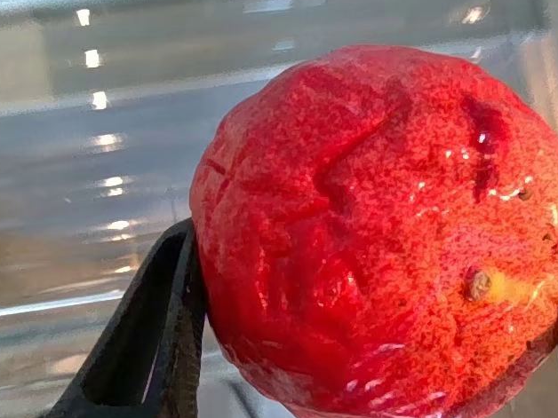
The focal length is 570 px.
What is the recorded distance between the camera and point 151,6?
15.83 inches

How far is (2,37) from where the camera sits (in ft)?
1.304

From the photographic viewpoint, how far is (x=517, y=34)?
0.397m

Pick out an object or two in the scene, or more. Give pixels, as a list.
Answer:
- red fruit (390, 242)

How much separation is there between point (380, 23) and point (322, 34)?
41 millimetres

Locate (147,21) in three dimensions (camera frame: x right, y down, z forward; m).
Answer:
(-0.087, -0.124, 0.400)

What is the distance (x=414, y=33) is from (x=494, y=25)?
2.26 inches

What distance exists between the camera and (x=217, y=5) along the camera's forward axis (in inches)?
15.84

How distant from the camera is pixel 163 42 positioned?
1.306 feet

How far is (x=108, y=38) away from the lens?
0.398 metres

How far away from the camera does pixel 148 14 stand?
0.401 m

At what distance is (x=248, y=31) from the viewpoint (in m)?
0.400

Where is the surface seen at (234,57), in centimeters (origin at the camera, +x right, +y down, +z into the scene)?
(-3.0, -10.1, 39.7)
